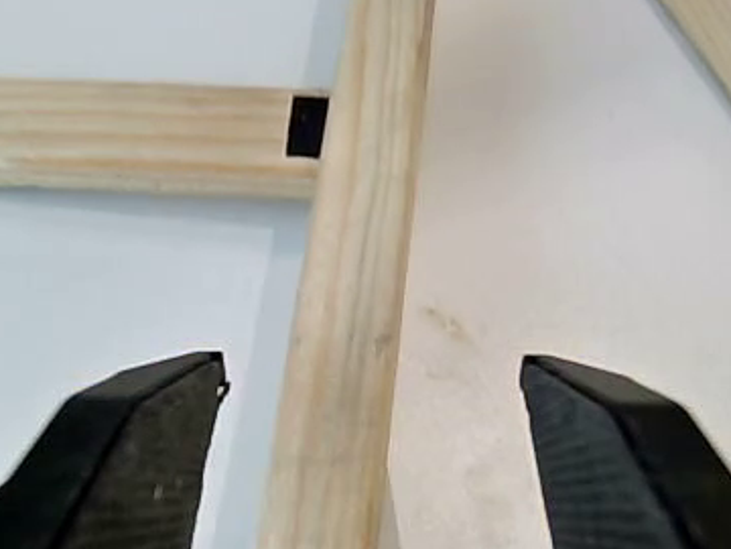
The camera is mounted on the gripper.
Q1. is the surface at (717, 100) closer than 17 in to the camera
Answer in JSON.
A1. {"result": true}

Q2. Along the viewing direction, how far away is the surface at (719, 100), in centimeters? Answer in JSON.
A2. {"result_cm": 18.8}

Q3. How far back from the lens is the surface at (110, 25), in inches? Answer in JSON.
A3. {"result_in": 7.3}

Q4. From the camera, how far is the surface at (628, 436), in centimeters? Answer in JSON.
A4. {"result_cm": 6.5}

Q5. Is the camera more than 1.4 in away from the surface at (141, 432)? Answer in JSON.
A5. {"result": true}

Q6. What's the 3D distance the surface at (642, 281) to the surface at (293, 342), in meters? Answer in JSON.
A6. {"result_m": 0.097}

